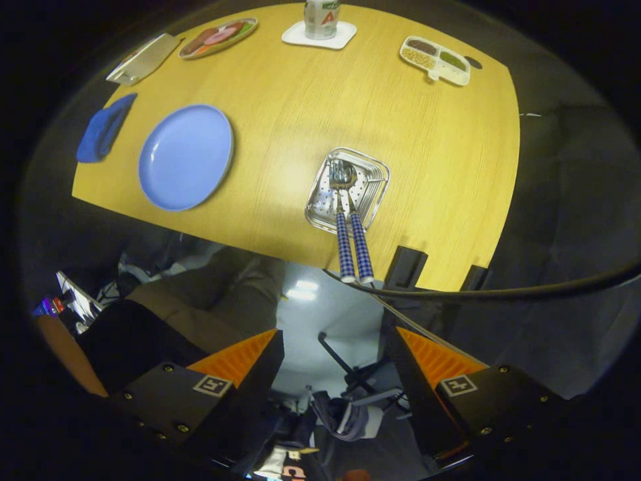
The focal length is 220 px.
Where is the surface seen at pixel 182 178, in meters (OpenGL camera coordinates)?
(-0.244, 0.126, -0.316)

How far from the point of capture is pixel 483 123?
27.2 cm

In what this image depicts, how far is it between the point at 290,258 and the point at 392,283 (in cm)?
17.7

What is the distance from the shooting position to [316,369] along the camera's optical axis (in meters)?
1.125

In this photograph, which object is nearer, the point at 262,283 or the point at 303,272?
the point at 262,283

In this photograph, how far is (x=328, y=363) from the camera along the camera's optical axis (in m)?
1.109

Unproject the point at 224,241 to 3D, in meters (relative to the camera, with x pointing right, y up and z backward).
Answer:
(-0.166, -0.001, -0.354)

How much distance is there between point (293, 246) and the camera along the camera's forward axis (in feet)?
1.156

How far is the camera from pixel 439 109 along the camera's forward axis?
276 mm

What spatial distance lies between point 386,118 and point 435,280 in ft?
1.102

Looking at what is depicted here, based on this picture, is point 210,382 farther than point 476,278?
No

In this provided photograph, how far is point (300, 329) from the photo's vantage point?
42.32 inches

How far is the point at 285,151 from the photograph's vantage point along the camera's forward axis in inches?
12.30

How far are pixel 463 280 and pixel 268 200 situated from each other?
395 mm

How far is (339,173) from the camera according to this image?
0.925 feet

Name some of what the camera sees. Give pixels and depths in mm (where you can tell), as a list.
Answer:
- bare plate [185,156]: 305 mm
- holder [376,194]: 320 mm
- fork [340,220]

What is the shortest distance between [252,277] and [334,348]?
0.706 meters

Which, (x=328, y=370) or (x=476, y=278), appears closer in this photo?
(x=476, y=278)
